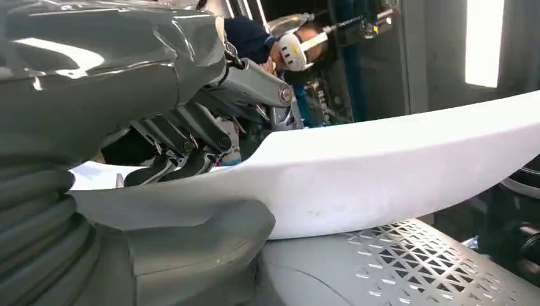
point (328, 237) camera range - 148 millimeters.
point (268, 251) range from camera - 140 millimeters.
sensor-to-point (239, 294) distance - 129 millimeters.
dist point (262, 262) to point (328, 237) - 39 millimeters.
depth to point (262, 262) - 133 millimeters.
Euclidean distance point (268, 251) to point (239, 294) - 24 millimeters.
